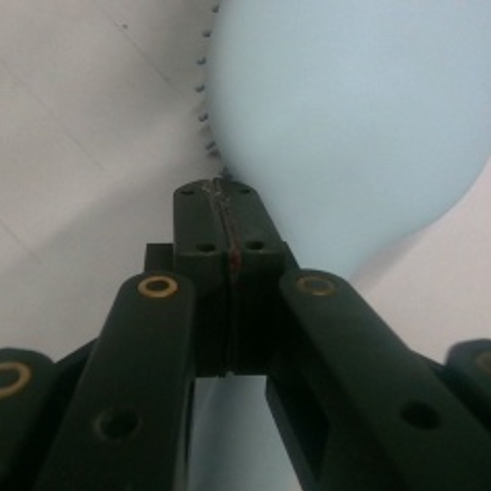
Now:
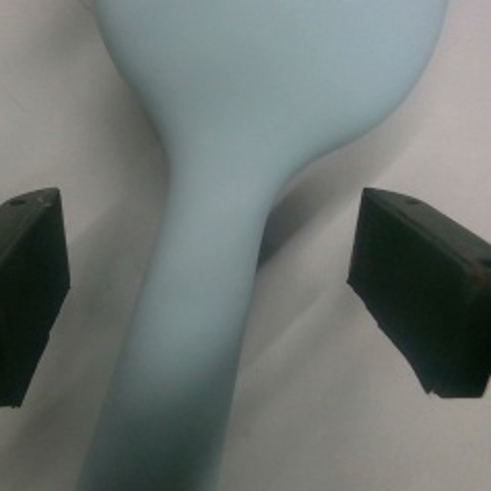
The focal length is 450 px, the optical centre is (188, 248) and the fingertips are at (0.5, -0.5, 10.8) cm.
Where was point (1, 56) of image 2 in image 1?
[86, 123]
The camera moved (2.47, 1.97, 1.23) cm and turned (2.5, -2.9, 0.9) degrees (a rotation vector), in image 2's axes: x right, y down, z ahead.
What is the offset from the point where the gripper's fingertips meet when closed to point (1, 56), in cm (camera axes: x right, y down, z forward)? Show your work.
In image 1: (86, 123)
Lens distortion: small
Corrected for the turn = (86, 123) rotated by (-2.5, 2.9, -0.9) degrees = (109, 146)
Shift in x = 109 - 1 = 108 px
Pixels from centre = 109 - 188 = -79 px
Depth = (focal length * move right - pixels from centre * move ahead) / shift = (450 * 2.47 - (-79) * 1.23) / 108 = (1111.5 - (-97.17)) / 108 = 1208.67 / 108 = 11.2 cm
Right of the camera = (x - centre x) * depth / focal length = (1 - 188) * 11.2 / 450 = -4.7 cm
Down from the camera = (y - centre y) * depth / focal length = (56 - 248) * 11.2 / 450 = -4.8 cm
Offset = (right, down, depth) - fingertips = (-4.7, -4.8, 11.2) - (0.5, -0.5, 10.8) = (-5.2, -4.3, 0.4) cm
Would the fingertips close on that exact spot? no
